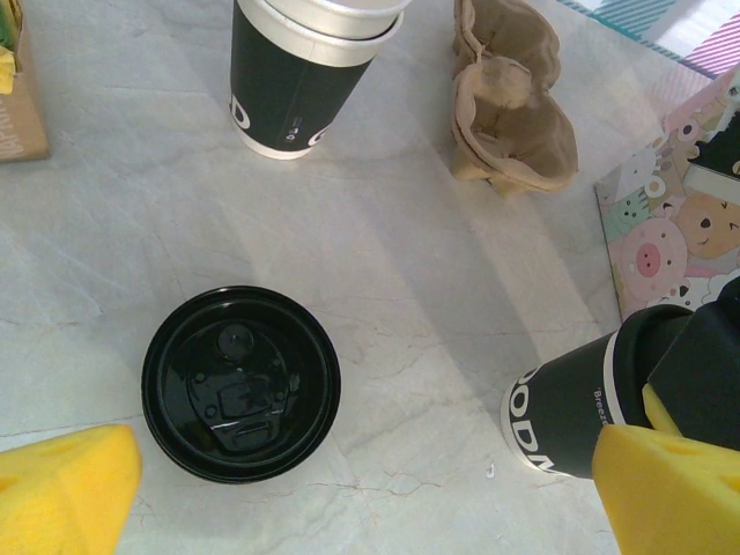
If the loose flat black lid @ (241, 384) and the brown cardboard cup carrier @ (509, 111) traded places, would the brown cardboard cup carrier @ (509, 111) end up to the left or right of the loose flat black lid @ (241, 384)? Answer: left
To get closer to the loose flat black lid @ (241, 384), which way should the gripper slide sideways in the camera's view, right or left? Answer: left
Suppose the brown cardboard cup carrier @ (509, 111) and a cup placed at the exact middle of the image trade positions. Which way does the cup travel, left or right? Answer: right
A helper must lay a rope straight from the camera to one object. Which requires the shortest rope, the loose flat black lid @ (241, 384) or the brown cardboard cup carrier @ (509, 111)? Answer: the loose flat black lid
